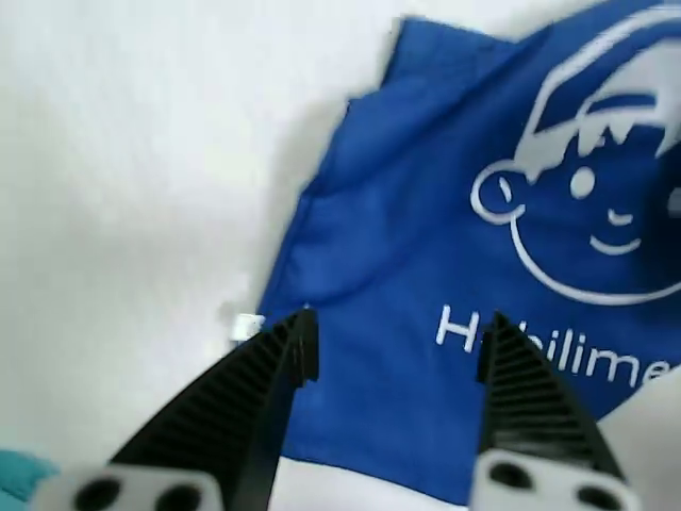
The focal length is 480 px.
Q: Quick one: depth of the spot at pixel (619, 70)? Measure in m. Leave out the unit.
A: 0.195
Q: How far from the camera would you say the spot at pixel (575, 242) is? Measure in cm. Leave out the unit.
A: 21.6
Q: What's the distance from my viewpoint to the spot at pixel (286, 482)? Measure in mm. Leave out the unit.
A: 249
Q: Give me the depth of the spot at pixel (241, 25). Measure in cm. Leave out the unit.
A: 21.6
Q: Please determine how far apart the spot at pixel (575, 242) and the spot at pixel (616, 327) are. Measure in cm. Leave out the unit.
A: 4.4
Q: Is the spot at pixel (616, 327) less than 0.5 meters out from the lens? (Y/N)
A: Y
